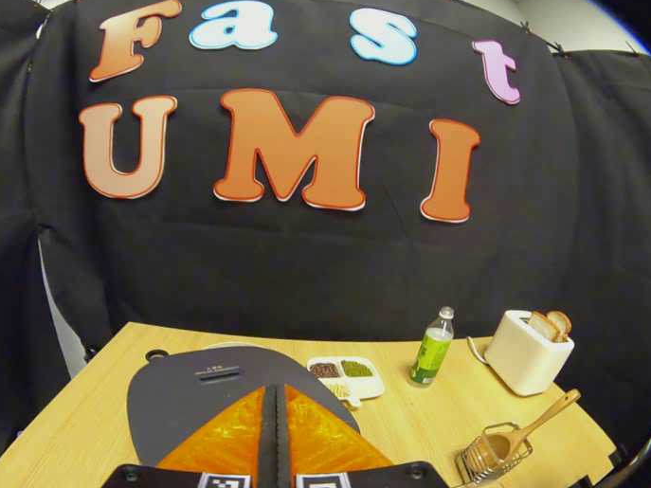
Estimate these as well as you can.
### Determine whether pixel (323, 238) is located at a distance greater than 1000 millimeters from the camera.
No.

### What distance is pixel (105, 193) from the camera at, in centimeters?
65.2 centimeters.

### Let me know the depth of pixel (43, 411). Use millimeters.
279 millimeters.

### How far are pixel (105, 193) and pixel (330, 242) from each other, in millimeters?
625 millimeters.

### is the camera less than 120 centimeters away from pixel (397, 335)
Yes.

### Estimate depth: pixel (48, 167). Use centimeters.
59.6 centimeters.

